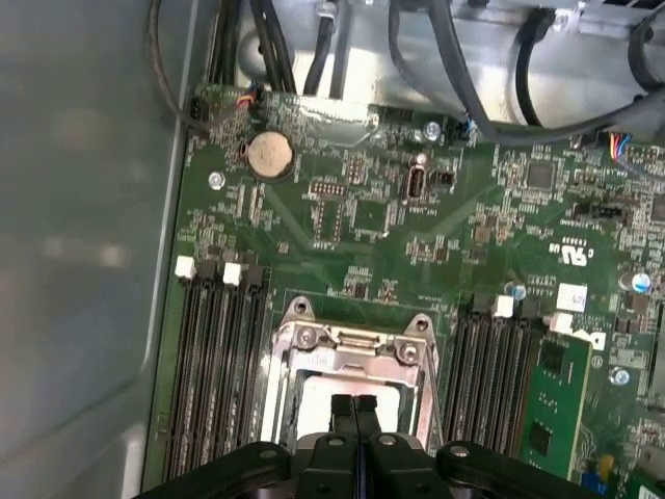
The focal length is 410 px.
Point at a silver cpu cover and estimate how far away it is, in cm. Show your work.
Pixel: (322, 359)
Endpoints: (269, 368), (435, 389)
Apparent size = √((435 - 269)² + (389 - 368)²) = 167 px
Actual size ≈ 7.6 cm
Depth = focal length · actual size / apparent size = 410 · 7.6 / 167 = 18.7 cm
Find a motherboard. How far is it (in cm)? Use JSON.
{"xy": [421, 265], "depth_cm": 18.8}
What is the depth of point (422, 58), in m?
0.200
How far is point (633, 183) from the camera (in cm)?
18.6
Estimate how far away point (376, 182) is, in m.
0.188
